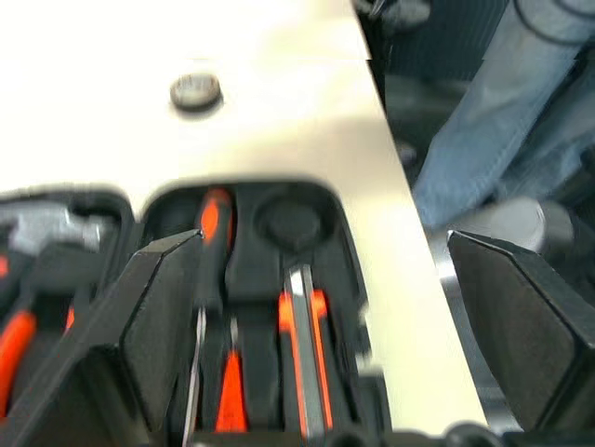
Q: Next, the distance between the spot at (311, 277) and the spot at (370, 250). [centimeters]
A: It's about 6 centimeters.
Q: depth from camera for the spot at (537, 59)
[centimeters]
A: The camera is 69 centimeters from the spot at (537, 59).
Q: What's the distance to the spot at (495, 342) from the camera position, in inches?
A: About 3 inches from the camera.
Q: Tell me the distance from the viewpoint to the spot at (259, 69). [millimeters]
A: Looks like 401 millimeters.
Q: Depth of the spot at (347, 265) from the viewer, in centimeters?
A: 23 centimeters, roughly.
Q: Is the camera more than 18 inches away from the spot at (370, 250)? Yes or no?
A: no
